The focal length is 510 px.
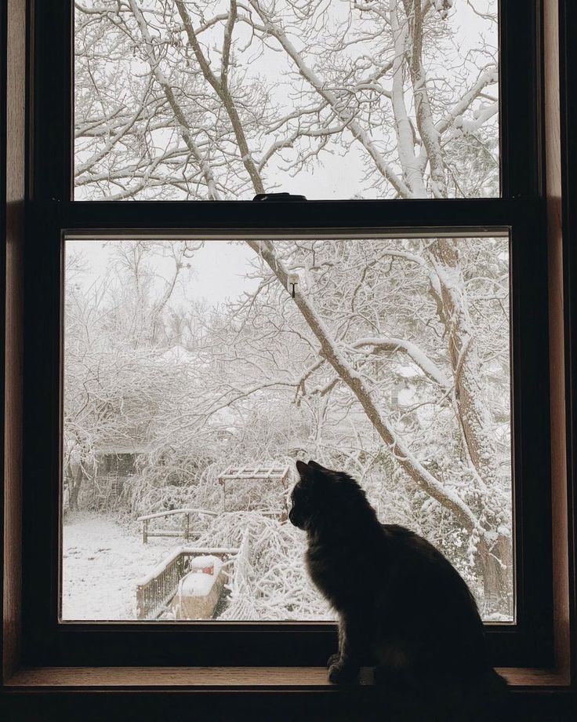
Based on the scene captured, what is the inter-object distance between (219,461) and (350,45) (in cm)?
96

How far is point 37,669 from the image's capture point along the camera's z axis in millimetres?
1062

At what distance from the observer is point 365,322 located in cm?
114

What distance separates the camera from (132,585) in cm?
112

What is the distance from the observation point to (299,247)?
1138mm

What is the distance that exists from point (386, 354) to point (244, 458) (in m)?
0.39

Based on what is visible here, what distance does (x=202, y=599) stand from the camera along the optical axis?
112cm

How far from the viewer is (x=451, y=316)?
1.13 meters

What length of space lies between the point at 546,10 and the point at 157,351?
109 cm

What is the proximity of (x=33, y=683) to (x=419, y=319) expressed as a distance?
42.3 inches

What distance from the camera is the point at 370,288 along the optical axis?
3.72 ft

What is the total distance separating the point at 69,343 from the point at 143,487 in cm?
36

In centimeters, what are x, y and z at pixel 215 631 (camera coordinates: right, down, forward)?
(-16, 57, 109)

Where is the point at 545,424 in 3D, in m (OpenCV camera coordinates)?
(0.54, 0.13, 1.08)

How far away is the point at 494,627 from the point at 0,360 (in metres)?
1.15

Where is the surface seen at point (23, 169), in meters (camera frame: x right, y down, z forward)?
(-0.56, -0.40, 1.08)

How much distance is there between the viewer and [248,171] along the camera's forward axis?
1.15 meters

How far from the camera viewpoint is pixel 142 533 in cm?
113
